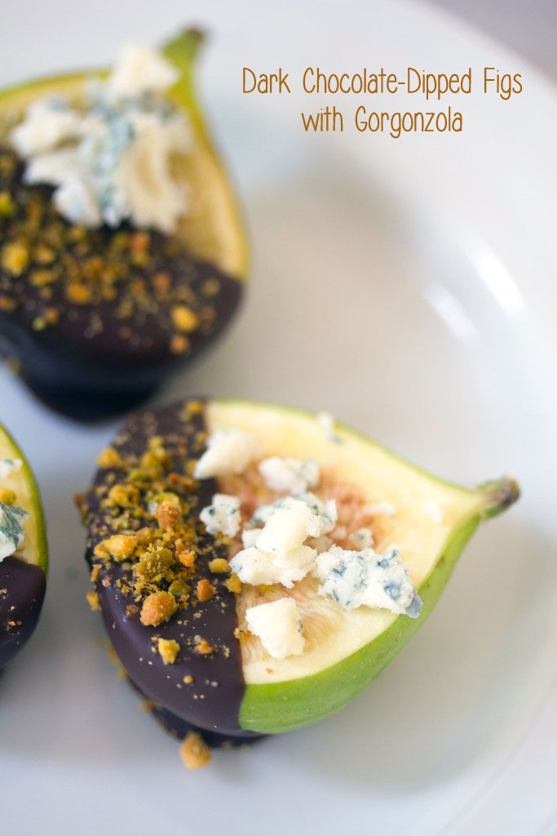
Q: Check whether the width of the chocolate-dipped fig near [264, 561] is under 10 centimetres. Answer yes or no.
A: Yes
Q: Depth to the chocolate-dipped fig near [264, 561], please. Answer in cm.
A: Around 16.0 centimetres
